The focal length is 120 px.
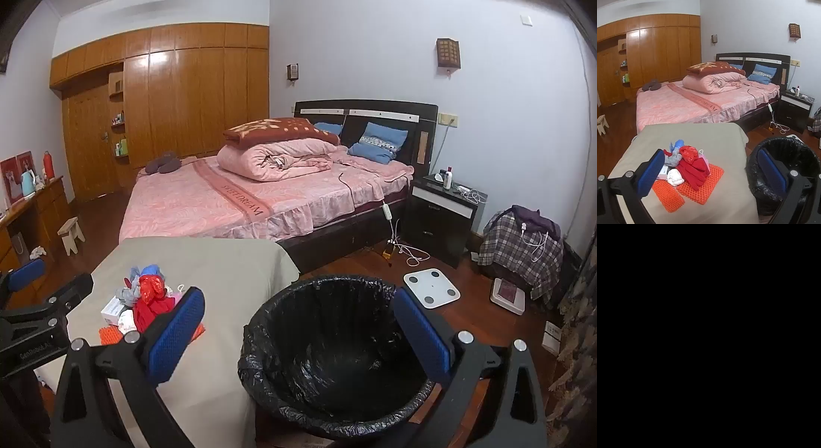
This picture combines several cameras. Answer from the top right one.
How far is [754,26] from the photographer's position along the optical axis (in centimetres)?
167.2

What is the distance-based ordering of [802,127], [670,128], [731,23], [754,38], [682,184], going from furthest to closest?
1. [731,23]
2. [754,38]
3. [802,127]
4. [670,128]
5. [682,184]

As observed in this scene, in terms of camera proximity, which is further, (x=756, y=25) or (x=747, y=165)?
(x=756, y=25)

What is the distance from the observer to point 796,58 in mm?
1267

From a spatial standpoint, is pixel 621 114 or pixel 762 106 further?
pixel 621 114

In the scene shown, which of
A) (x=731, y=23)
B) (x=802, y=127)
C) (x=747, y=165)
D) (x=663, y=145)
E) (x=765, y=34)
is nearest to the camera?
(x=747, y=165)

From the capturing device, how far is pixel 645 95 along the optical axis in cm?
150.5

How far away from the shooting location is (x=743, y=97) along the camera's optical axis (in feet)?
4.053

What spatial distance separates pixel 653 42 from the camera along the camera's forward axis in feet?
8.183

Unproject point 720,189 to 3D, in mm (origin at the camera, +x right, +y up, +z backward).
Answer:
(36, -239, -296)

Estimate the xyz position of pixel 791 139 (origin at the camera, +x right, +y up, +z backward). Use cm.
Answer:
(39.1, -12.8, -43.4)

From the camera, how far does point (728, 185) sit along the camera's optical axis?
307mm

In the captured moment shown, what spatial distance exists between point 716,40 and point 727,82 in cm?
197.0

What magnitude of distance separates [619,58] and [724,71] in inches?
120.48

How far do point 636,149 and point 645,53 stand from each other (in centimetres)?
305.3

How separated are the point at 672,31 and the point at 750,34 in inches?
86.73

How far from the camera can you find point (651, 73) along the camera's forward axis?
2837mm

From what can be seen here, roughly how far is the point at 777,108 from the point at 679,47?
9.962 ft

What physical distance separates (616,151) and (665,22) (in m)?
3.355

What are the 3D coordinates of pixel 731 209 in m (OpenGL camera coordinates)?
(0.061, -0.268, -0.232)

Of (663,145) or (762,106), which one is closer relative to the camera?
(663,145)

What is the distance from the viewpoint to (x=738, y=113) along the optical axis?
3.809 ft

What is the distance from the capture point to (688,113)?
0.929 m
